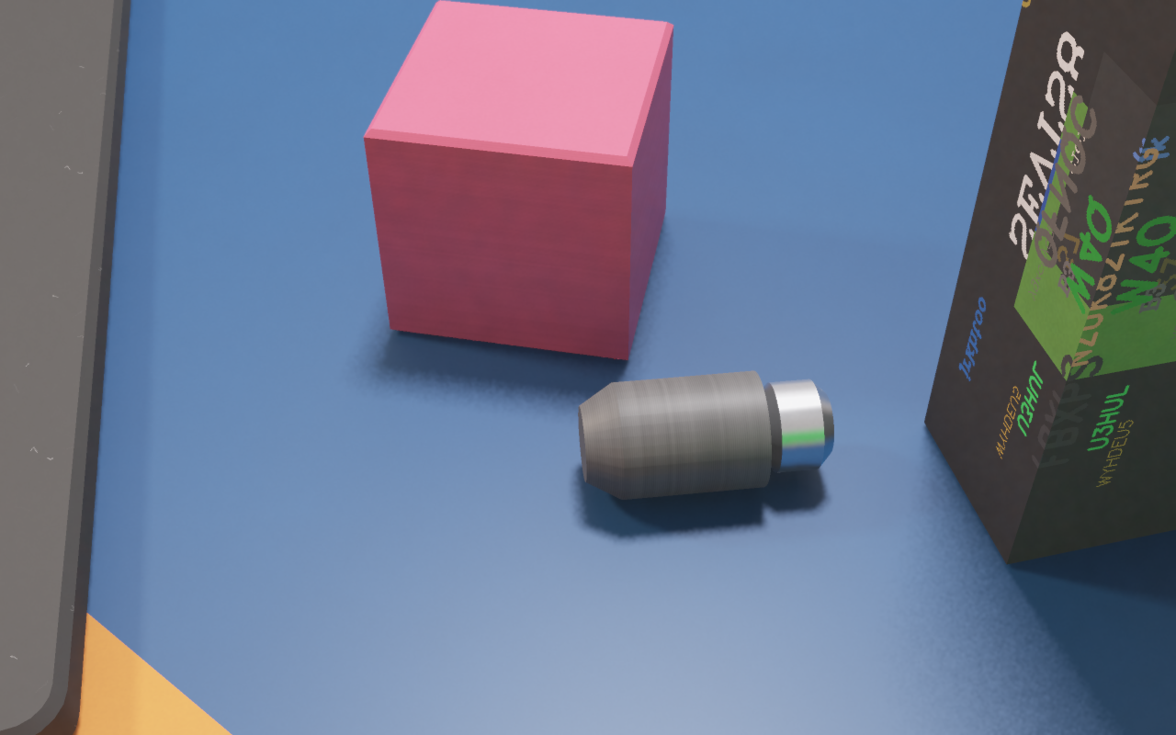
Looking at the cube located at x=523, y=176 and pixel x=1136, y=128, the one further back is the cube located at x=523, y=176.
As far as I can tell, pixel x=1092, y=308 is 23 centimetres from the camera.
The plug located at x=701, y=434 and the cube located at x=523, y=176 sit about 6 centimetres from each other.
Seen from the camera, the plug located at x=701, y=434 lies at a depth of 27 centimetres.
From where the picture was taken, pixel x=64, y=284 is about 32 centimetres away.
